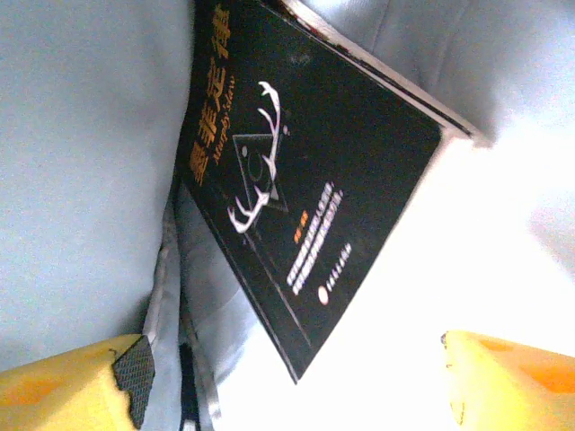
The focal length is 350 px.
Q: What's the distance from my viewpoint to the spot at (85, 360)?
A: Maybe 2.9 in.
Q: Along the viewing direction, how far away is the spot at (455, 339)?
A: 3.3 in or so.
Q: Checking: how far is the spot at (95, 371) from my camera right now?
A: The camera is 2.8 in from the spot at (95, 371).
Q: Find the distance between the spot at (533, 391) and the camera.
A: 2.4 in from the camera.
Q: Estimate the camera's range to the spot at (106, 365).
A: Maybe 2.9 in.
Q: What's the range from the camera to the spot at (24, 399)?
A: It's about 2.6 in away.
